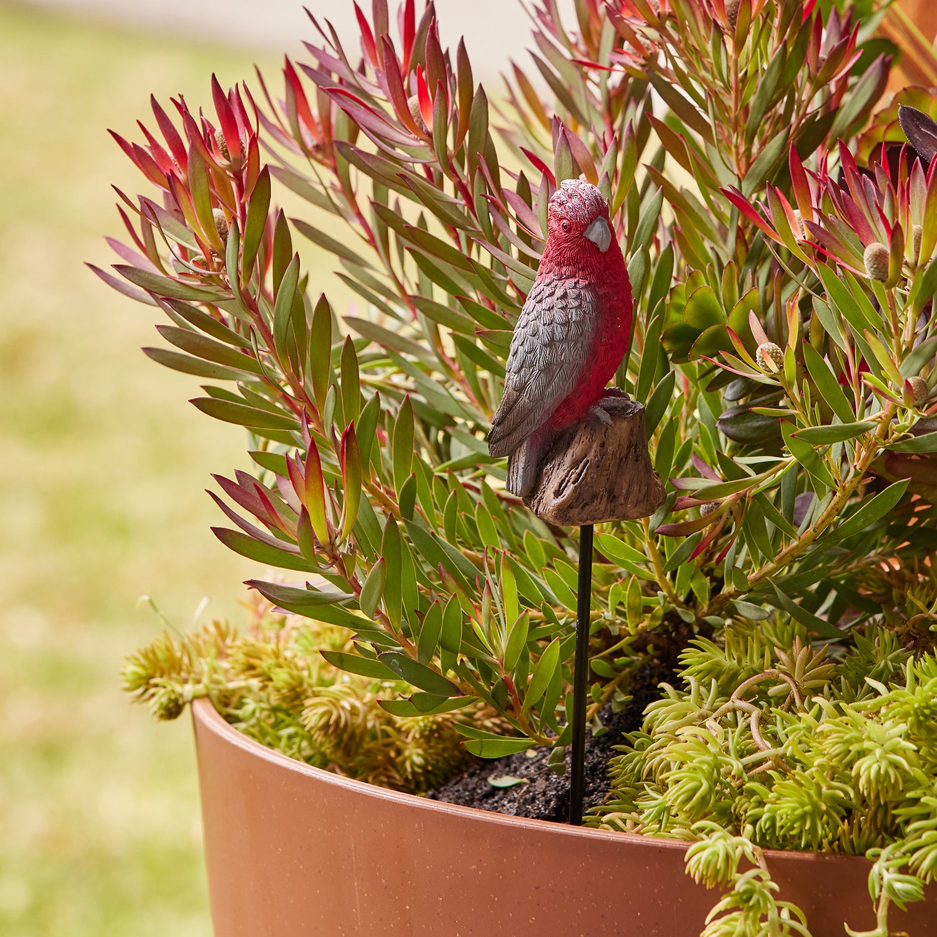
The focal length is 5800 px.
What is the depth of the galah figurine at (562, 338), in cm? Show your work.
Edge pixels: (598, 188), (522, 498)
Physical size ≈ 11.4 cm
Size in the image = √((598 − 522)² + (498 − 188)²) = 319 px
Distance = focal length × physical size ÷ size in the image = 5800 × 11.4 ÷ 319 = 207.3 cm
